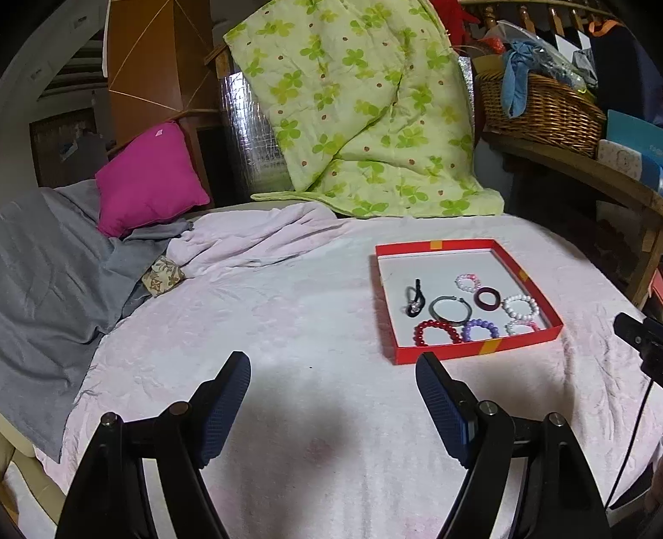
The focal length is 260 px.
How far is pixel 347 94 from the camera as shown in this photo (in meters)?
0.771

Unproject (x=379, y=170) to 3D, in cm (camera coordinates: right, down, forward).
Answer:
(16.3, -34.3, 84.8)

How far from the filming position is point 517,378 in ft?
0.802

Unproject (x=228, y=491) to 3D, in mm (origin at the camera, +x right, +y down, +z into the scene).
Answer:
(-107, 225, 180)

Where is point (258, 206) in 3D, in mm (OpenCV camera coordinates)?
(-223, -194, 768)

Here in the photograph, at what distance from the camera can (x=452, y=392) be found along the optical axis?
0.078m

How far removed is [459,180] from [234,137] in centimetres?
90.6

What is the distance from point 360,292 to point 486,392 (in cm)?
25.8

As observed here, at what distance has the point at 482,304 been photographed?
353 millimetres

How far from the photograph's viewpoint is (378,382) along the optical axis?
28.8cm

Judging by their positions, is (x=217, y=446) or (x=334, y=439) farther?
(x=334, y=439)

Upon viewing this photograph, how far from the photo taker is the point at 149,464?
0.628 feet

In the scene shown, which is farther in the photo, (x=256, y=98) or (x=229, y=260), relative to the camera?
(x=256, y=98)

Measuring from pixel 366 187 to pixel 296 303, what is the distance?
21.70 inches

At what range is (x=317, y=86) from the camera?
0.790 meters

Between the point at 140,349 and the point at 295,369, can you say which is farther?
the point at 140,349

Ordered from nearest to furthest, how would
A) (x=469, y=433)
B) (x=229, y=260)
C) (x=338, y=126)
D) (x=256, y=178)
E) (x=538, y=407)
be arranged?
1. (x=469, y=433)
2. (x=538, y=407)
3. (x=229, y=260)
4. (x=338, y=126)
5. (x=256, y=178)

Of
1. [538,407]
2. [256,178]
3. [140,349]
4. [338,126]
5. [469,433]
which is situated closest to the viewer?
[469,433]

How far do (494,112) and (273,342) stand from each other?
93.1cm

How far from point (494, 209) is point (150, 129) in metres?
1.173

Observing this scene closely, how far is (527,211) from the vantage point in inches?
37.26

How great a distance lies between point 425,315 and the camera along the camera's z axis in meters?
0.361

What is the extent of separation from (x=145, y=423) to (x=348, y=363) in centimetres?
28.2
